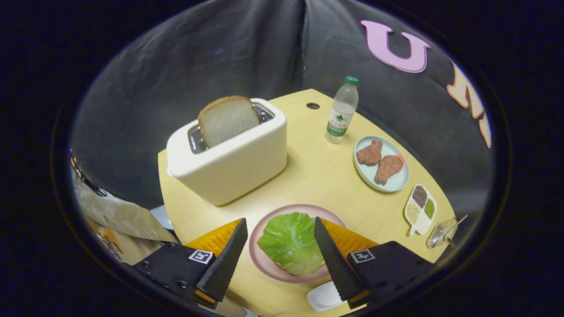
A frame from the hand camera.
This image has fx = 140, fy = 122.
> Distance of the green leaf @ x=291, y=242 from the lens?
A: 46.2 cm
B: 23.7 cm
B: 23.7 cm
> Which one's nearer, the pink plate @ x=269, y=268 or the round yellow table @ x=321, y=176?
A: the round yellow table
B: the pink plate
B: the pink plate
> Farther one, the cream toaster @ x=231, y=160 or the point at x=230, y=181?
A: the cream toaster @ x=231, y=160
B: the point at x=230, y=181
B: the point at x=230, y=181
